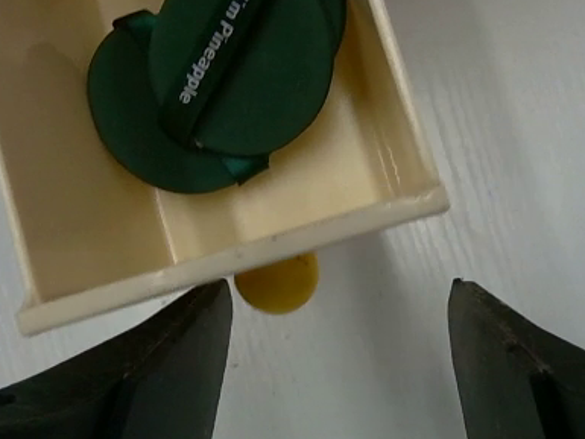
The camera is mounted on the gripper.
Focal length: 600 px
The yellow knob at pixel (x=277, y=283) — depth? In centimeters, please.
About 15 centimeters.
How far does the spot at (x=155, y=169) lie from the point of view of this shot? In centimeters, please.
About 15 centimeters.
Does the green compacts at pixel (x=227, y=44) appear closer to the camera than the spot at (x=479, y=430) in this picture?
No.
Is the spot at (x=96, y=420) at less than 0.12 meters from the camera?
Yes.
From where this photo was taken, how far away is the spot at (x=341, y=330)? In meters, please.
About 0.24 meters.
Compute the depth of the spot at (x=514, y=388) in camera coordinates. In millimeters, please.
About 86 millimeters.
